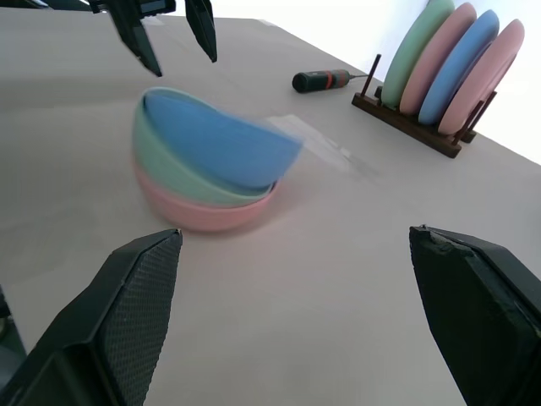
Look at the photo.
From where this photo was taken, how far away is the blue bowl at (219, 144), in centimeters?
Its depth is about 24.8 cm.
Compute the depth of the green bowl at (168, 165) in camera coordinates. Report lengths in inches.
Roughly 10.0 in.
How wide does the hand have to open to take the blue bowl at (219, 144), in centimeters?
Somewhere near 4.9 cm.
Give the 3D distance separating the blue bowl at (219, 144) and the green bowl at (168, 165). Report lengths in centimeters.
The distance is about 4.2 cm.
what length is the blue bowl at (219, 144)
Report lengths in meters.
Probably 0.119 m.
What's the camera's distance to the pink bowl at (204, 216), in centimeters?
Somewhere near 27.9 cm.
